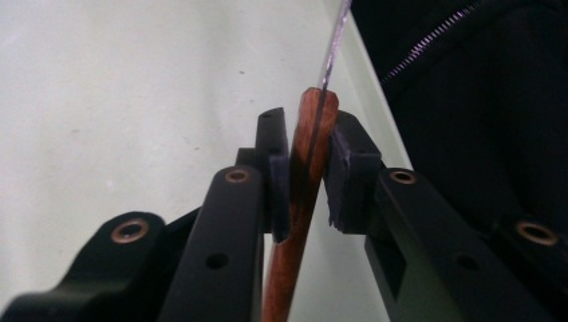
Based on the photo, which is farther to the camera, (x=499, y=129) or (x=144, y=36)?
(x=144, y=36)

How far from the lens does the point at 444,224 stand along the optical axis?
2.45 inches

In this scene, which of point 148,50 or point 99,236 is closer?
point 99,236

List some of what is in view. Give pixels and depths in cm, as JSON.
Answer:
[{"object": "wooden handle", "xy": [303, 201], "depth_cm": 9.6}]

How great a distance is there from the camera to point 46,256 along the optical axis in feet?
0.507

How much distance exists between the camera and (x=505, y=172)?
16.5cm

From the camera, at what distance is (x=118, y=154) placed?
16.7cm

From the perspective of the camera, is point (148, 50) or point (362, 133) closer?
point (362, 133)

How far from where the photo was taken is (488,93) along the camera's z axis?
162 millimetres

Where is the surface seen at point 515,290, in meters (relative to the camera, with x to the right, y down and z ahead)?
(0.038, 0.022, 0.048)

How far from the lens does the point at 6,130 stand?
16.9 centimetres

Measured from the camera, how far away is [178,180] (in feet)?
0.537

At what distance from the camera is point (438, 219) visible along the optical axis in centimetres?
6.4

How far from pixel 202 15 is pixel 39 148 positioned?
0.413 ft

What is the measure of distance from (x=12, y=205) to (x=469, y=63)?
0.268 meters

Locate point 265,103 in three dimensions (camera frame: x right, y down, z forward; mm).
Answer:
(-11, -34, 173)

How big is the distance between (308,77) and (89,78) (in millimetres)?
135

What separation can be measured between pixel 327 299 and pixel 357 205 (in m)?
0.086
